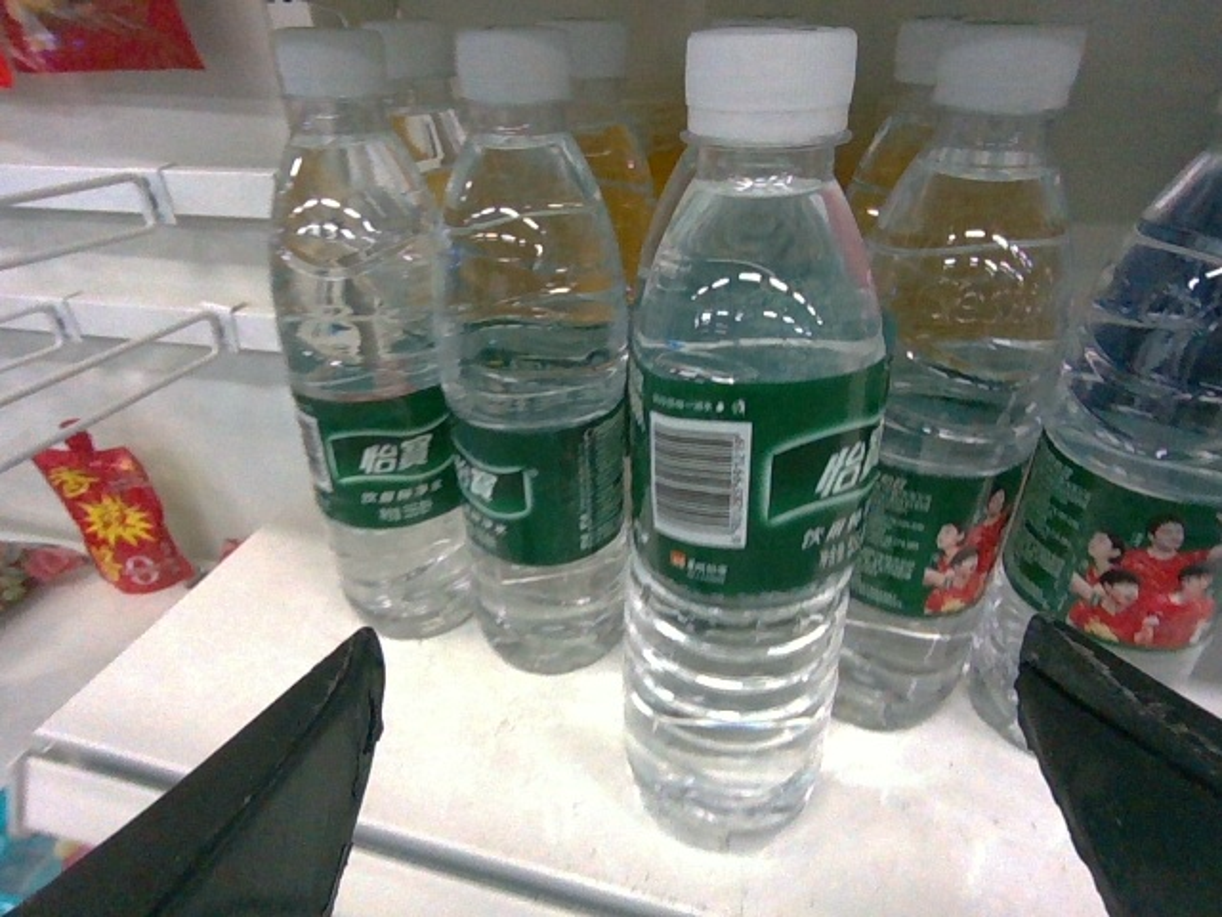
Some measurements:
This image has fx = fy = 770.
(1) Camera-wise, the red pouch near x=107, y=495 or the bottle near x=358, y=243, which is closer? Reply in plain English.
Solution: The bottle is in front.
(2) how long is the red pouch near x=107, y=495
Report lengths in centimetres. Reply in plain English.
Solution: I'd guess 16.0cm.
